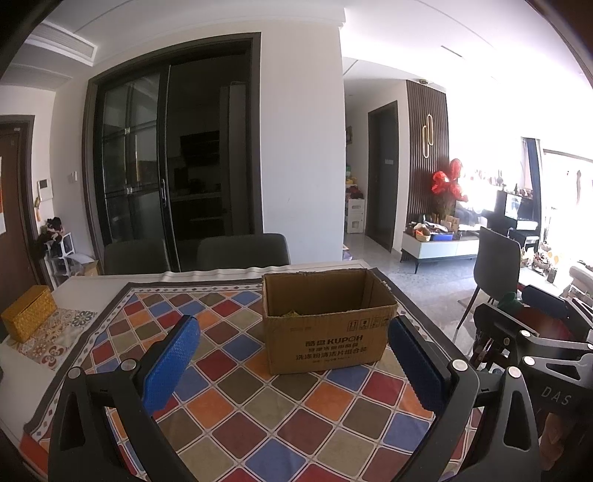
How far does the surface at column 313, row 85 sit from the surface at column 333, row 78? 0.5 feet
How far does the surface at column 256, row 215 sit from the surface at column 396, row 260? 6.7 feet
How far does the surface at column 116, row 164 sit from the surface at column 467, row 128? 13.4 feet
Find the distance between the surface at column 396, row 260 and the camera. 9.1 feet
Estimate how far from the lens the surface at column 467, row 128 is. 7.0 feet
